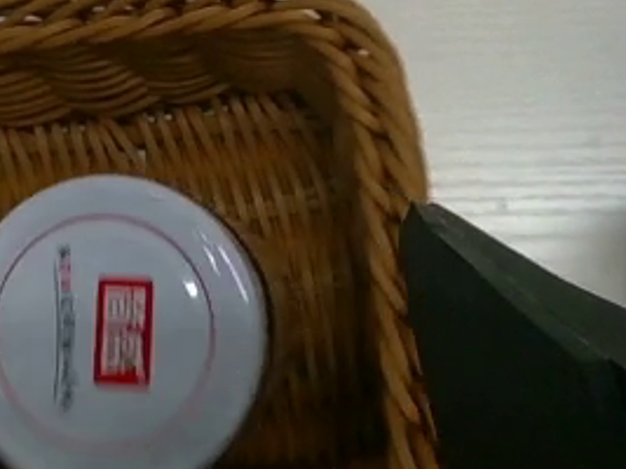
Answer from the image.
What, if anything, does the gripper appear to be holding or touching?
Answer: The dark gripper part at the right appears to be against the rim of a woven basket.
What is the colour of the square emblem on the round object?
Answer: The square emblem is red.
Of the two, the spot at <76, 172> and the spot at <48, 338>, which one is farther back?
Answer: The spot at <76, 172>
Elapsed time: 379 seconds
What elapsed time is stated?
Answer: The stated elapsed time is 379 seconds.
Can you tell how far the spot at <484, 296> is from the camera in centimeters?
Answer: 11.4 centimeters
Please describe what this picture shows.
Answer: The picture shows a brown woven basket on a pale surface, containing a round object with a white top bearing a red square emblem, with a dark gripper part at the right.
